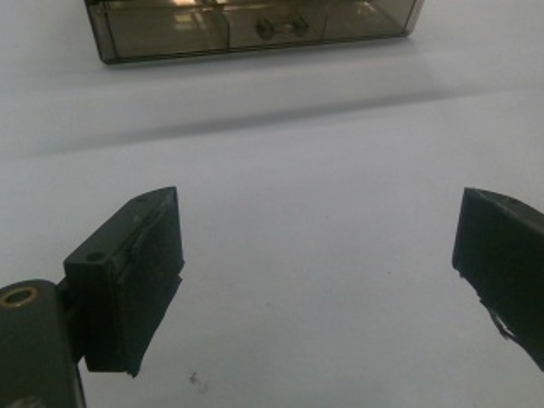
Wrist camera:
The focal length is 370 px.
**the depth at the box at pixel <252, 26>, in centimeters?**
24.6cm

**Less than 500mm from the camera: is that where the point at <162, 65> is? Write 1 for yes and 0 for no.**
1

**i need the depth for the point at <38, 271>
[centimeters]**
14.8cm

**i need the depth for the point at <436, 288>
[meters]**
0.157m

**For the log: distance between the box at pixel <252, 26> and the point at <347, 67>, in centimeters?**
7.2cm

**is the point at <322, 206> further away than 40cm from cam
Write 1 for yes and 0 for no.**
0

